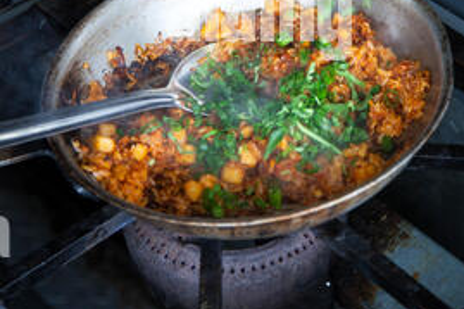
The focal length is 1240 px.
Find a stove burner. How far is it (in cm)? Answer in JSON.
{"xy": [240, 270], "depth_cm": 76.8}
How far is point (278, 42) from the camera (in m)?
0.815
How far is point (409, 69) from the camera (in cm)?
77.3
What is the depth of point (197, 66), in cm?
79.2
